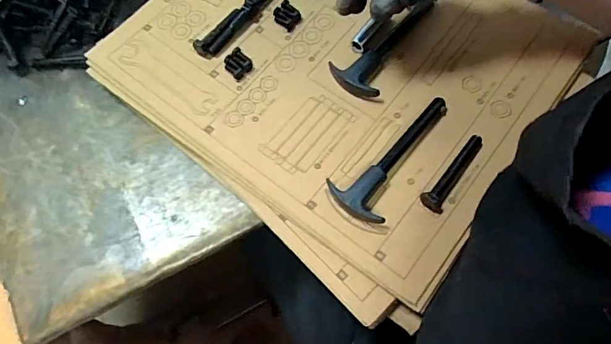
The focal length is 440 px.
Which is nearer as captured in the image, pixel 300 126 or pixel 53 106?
pixel 300 126

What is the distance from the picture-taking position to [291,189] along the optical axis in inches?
14.31

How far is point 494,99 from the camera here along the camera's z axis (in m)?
0.386

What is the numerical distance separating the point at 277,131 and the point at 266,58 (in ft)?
0.266

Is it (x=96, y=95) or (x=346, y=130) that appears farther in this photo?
(x=96, y=95)

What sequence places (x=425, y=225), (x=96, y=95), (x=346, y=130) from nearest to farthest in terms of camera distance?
(x=425, y=225) < (x=346, y=130) < (x=96, y=95)

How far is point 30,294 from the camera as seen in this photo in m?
0.371

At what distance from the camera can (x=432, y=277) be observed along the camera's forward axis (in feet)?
1.068

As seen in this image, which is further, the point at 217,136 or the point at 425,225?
the point at 217,136

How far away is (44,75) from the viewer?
1.495 ft

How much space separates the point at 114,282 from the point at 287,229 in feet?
0.507

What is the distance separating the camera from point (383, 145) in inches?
14.88

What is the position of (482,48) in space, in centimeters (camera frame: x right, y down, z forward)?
(16.5, -11.5, 40.7)

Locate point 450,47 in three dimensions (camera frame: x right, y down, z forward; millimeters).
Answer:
(135, -116, 408)

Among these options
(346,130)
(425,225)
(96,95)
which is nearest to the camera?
(425,225)

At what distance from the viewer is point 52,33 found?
0.451m

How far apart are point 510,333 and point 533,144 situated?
0.130 m

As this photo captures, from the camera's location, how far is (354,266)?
13.47 inches

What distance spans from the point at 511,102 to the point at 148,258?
0.344m

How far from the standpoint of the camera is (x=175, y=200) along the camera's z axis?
39.7cm

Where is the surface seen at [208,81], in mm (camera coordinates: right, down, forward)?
(-92, -86, 413)

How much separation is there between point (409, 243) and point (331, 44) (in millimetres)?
204

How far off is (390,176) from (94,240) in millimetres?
266
